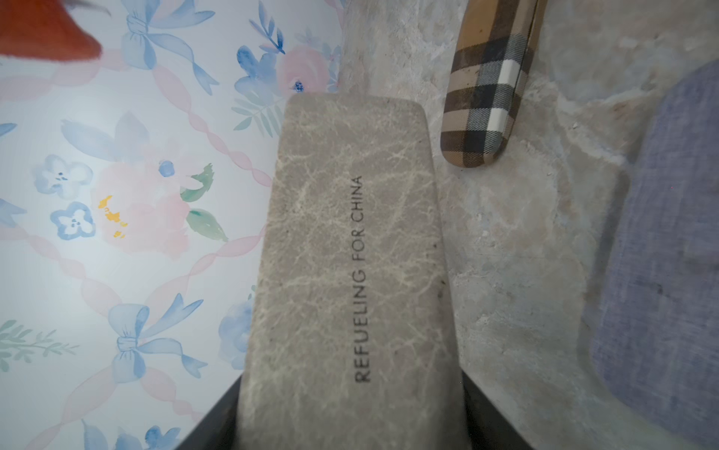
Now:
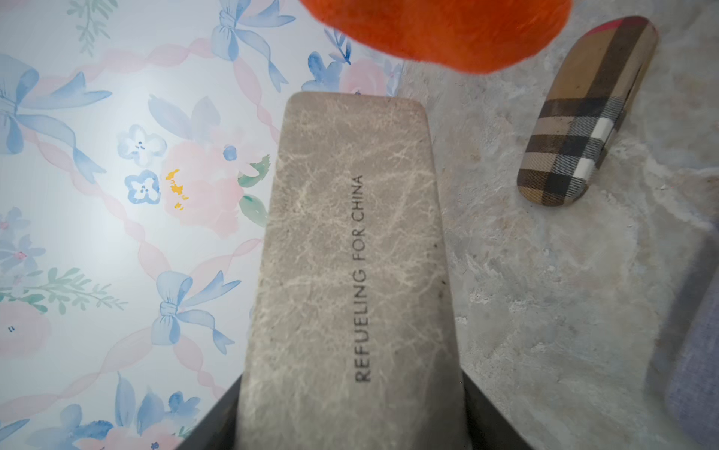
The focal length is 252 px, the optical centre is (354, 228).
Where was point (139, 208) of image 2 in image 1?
[73, 244]
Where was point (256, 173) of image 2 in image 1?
[200, 185]
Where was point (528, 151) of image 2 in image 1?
[445, 111]
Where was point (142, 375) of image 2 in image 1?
[110, 417]
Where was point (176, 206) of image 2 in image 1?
[115, 234]
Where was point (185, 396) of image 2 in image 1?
[162, 429]
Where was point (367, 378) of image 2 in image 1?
moved
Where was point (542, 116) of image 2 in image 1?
[453, 70]
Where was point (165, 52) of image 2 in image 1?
[71, 71]
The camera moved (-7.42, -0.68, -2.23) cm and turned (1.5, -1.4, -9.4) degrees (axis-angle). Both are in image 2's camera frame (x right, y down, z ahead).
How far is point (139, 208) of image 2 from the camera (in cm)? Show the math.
In image 1: (73, 244)
Lens distortion: small
Without the rotation = (73, 244) rotated by (-1.5, 1.4, 9.4) degrees = (87, 206)
Disparity in x = 87 - 139 = -52 px
Pixels from centre = 87 - 354 = -267 px
Depth = (focal length × move right - pixels from centre × move ahead) / disparity = (252 × (-7.42) - (-267) × (-2.23)) / (-52) = (-1869.84 - 595.41) / (-52) = -2465.25 / (-52) = 47.4 cm
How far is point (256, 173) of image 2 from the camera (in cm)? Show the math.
In image 1: (200, 185)
Lens distortion: small
Without the rotation = (200, 185) rotated by (-1.5, 1.4, 9.4) degrees = (217, 169)
Disparity in x = 217 - 256 = -39 px
Pixels from centre = 217 - 354 = -137 px
Depth = (focal length × move right - pixels from centre × move ahead) / disparity = (252 × (-7.42) - (-137) × (-2.23)) / (-39) = (-1869.84 - 305.51) / (-39) = -2175.35 / (-39) = 55.8 cm
